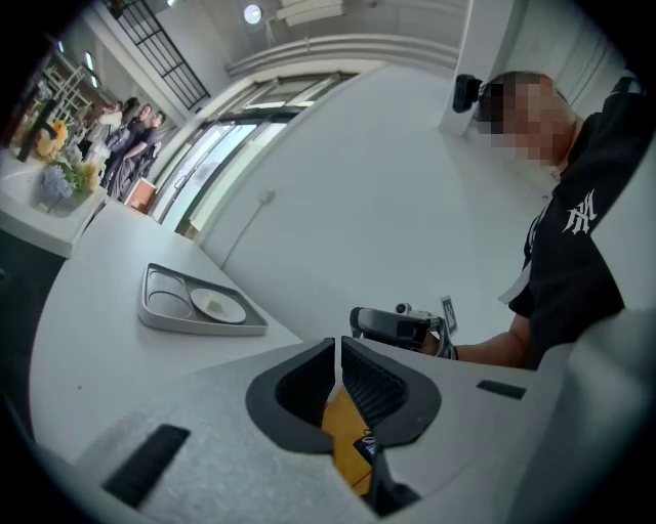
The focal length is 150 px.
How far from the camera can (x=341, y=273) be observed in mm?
691

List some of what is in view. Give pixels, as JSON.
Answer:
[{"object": "tray", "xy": [165, 307]}]

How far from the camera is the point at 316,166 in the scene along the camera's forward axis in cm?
89.0

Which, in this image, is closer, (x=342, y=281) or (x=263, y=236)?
(x=342, y=281)

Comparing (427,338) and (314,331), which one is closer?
(427,338)

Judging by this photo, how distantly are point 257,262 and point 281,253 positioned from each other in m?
0.14

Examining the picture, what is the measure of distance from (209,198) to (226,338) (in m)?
1.85

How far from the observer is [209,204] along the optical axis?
1.39 m

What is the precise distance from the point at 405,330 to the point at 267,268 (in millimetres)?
729

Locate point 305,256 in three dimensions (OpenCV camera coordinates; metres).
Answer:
(-0.127, -0.024, 0.740)

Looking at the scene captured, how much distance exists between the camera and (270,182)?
0.92m

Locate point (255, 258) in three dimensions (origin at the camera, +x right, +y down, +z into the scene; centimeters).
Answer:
(-41.2, -1.5, 78.4)

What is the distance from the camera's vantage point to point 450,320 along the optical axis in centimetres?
20.1

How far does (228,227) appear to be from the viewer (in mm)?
876

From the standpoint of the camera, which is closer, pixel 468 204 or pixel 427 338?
pixel 427 338

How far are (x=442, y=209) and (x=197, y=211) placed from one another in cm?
227.2

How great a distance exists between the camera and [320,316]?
0.66 metres

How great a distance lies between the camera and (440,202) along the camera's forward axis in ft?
2.31
